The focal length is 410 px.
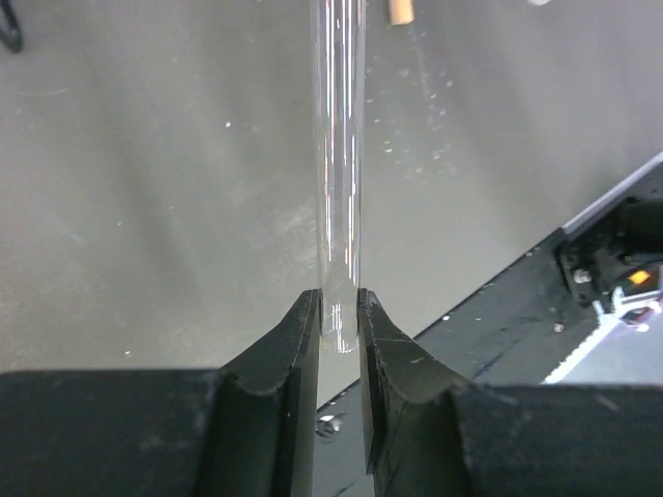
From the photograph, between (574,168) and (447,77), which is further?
(574,168)

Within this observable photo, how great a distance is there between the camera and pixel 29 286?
20.2 cm

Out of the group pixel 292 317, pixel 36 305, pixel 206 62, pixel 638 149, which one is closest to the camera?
pixel 292 317

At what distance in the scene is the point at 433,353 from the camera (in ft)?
1.03

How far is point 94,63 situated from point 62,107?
28 mm

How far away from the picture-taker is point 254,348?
93 millimetres

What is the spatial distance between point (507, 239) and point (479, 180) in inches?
2.29

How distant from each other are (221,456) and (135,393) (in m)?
0.01

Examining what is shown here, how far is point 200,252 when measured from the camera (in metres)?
0.24

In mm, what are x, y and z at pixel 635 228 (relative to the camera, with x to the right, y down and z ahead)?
(274, -19, 366)

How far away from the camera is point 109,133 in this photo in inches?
8.35

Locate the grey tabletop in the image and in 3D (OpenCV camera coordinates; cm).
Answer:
(155, 207), at (-10.1, -2.3, 22.4)

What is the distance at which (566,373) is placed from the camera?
1.255 feet

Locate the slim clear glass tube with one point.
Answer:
[338, 155]

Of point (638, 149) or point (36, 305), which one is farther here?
point (638, 149)

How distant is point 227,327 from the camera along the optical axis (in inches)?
9.69

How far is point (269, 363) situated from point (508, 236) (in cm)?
30.6

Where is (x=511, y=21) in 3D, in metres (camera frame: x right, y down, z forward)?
(0.142, -0.186, 0.326)

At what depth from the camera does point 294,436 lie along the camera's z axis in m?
0.06
